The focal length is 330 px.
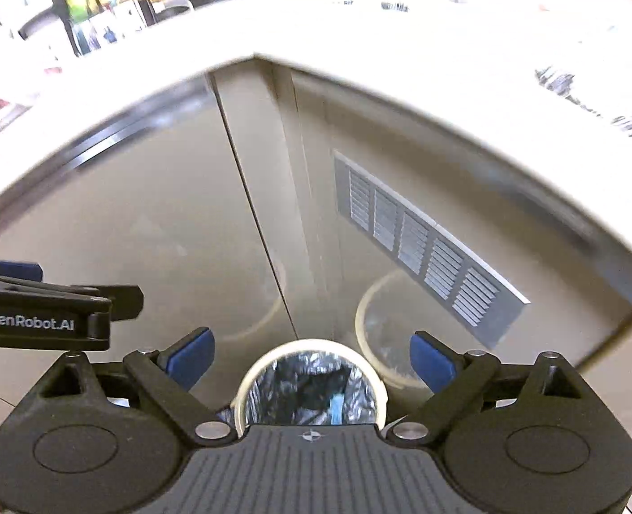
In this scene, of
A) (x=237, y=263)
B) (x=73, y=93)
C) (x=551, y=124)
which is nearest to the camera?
(x=551, y=124)

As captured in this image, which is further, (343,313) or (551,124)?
(343,313)

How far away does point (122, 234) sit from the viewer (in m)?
0.360

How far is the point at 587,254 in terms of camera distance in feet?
0.433

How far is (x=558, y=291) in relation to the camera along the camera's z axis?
0.164 m

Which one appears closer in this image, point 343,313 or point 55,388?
point 55,388

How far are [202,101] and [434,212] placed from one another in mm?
265

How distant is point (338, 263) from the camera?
1.589ft

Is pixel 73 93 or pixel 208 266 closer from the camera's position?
pixel 73 93

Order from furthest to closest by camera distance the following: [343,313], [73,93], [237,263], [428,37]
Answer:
[343,313] → [237,263] → [73,93] → [428,37]

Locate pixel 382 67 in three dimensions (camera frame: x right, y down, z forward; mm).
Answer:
(41, -116, 180)

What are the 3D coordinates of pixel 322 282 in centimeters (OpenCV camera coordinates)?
(1.2, 4.6, 59.8)

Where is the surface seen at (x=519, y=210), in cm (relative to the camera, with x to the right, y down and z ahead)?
(11.8, -2.7, 16.8)

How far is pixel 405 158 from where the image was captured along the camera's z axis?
9.40 inches

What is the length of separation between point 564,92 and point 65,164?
400 mm

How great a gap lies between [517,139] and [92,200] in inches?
15.26

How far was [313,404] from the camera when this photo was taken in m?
0.684

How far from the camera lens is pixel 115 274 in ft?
1.272

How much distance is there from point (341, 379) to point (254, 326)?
208mm

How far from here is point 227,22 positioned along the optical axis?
297mm

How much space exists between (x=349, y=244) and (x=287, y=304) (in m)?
0.276

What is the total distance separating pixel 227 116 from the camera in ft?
1.152

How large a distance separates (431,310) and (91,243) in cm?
39.5
